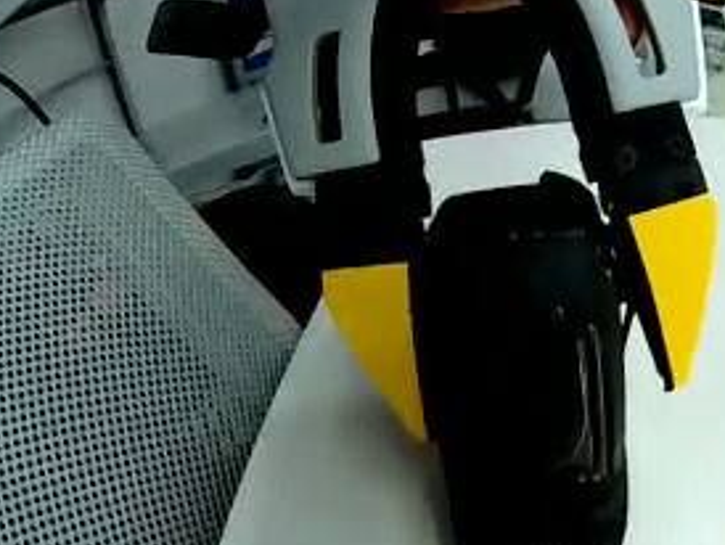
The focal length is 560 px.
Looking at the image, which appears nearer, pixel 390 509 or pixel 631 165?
pixel 631 165

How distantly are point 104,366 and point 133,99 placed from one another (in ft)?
7.60

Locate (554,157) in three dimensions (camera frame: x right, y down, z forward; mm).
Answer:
(141, -94, 416)

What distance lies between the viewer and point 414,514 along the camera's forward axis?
166 mm

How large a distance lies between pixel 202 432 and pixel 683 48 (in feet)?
0.74

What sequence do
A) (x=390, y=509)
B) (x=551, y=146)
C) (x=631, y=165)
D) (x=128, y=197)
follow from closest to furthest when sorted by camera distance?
(x=631, y=165)
(x=390, y=509)
(x=128, y=197)
(x=551, y=146)

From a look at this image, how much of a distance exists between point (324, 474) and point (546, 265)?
0.12 meters

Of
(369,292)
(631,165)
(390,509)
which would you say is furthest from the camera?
(390,509)

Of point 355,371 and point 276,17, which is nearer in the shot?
point 276,17

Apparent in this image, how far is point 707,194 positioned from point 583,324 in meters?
0.04

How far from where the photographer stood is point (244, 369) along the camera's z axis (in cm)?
26.9

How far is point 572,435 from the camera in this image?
0.11 meters

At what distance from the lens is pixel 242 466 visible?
0.810 feet

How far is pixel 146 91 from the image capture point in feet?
7.40

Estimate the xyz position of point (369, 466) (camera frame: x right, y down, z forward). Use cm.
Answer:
(0.1, 6.7, 19.0)

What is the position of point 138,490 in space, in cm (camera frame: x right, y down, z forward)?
(-9.5, 7.7, 20.2)

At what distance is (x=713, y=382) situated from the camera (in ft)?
0.56

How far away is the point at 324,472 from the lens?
0.20 meters

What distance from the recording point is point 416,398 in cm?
13.6

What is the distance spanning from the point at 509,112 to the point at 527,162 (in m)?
0.62

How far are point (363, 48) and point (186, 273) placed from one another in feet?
0.56

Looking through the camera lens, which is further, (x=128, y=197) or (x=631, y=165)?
(x=128, y=197)

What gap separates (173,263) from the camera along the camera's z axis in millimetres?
264
